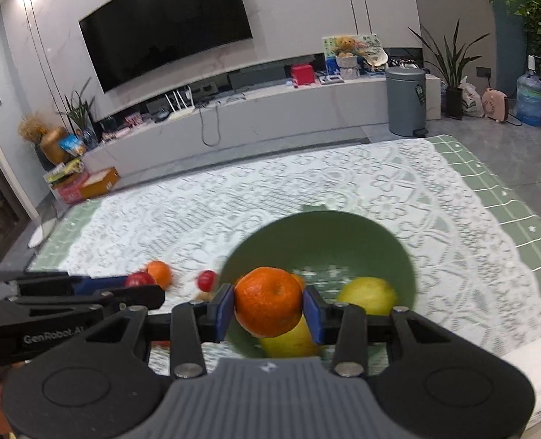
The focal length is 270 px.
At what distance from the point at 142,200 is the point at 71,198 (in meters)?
1.884

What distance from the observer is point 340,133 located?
1.663 m

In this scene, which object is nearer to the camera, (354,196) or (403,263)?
(403,263)

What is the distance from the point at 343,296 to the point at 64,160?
8.588ft

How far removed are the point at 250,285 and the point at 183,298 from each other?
0.915 feet

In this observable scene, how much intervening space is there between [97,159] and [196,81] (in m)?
1.035

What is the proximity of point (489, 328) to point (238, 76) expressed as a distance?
2026 mm

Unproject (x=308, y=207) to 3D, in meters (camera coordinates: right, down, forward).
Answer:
(0.065, -0.021, 0.470)

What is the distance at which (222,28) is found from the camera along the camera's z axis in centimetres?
146.5

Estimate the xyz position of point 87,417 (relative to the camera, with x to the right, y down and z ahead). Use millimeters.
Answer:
(-35, 38, 33)

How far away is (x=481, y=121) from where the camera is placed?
57.57 inches

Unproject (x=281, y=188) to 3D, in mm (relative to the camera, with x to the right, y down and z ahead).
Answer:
(21, -60, 536)

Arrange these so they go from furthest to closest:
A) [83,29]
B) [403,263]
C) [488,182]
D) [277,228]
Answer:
[83,29] → [488,182] → [277,228] → [403,263]

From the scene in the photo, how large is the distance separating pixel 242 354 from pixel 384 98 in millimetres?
1781

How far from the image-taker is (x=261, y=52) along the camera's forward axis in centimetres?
164.3

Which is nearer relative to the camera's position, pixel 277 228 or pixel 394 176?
pixel 277 228

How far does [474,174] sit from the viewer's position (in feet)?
1.436

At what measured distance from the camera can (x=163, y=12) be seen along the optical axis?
136.1 cm

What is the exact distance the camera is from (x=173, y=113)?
1.827 m

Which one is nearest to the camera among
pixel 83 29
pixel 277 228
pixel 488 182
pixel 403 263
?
pixel 403 263

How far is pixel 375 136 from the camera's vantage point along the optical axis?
5.073ft

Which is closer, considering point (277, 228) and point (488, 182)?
point (277, 228)

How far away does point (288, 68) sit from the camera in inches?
69.00
